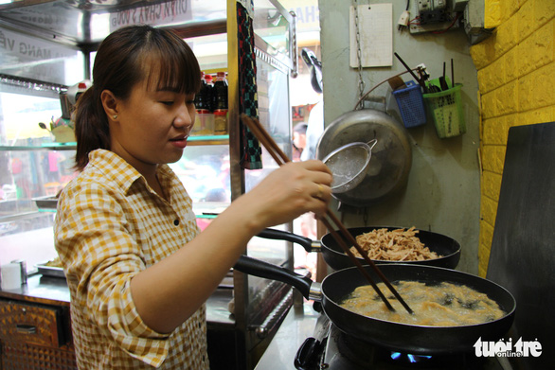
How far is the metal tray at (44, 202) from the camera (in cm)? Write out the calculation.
Edges: (34, 201), (57, 201)
Physical size ≈ 18.9 cm
Size in pixels = 57 − 34 = 23 px
Focal length ≈ 360 px
Depth = focal length × physical size / size in pixels = 360 × 18.9 / 23 = 295.8 cm
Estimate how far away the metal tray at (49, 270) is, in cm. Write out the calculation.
Edges: (37, 268), (64, 273)
Physical size ≈ 22.8 cm
Size in pixels = √((64 − 37)² + (273 − 268)²) = 27 px
Depth = focal length × physical size / size in pixels = 360 × 22.8 / 27 = 304.0 cm
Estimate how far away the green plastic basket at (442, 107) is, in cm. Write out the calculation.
Edges: (438, 78), (443, 138)
Physical size ≈ 36.9 cm
Size in pixels = √((443 − 438)² + (138 − 78)²) = 60 px
Depth = focal length × physical size / size in pixels = 360 × 36.9 / 60 = 221.4 cm
